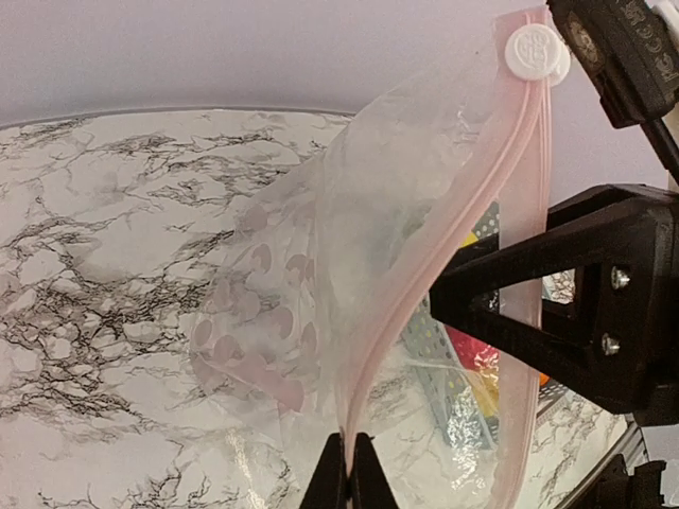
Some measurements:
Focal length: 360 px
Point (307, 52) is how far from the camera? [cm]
48.2 cm

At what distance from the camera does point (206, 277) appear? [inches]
14.4 in

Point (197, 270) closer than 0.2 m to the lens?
no

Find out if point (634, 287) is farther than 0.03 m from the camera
yes

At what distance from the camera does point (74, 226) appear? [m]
0.329 m

